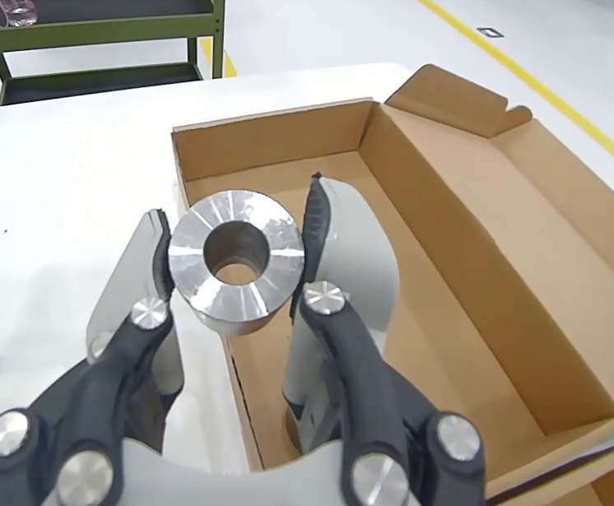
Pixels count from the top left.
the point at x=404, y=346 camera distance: 0.325 m
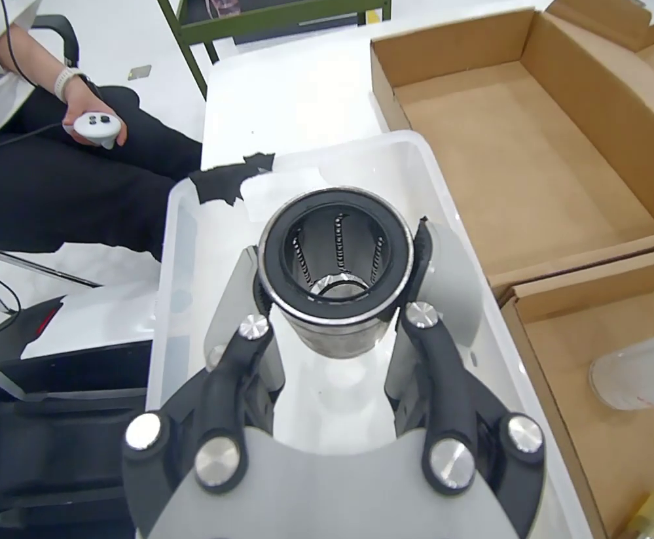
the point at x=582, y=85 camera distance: 0.288 m
